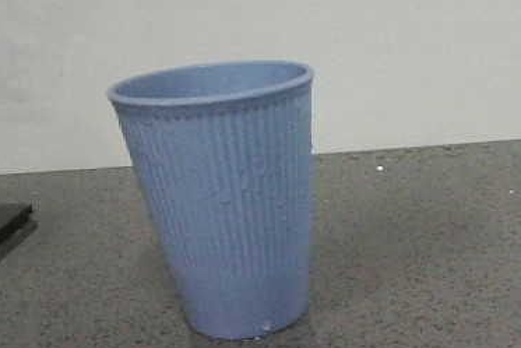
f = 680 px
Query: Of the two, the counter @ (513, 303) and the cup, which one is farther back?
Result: The counter
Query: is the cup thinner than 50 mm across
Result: No
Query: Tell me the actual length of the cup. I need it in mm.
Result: Approx. 122 mm
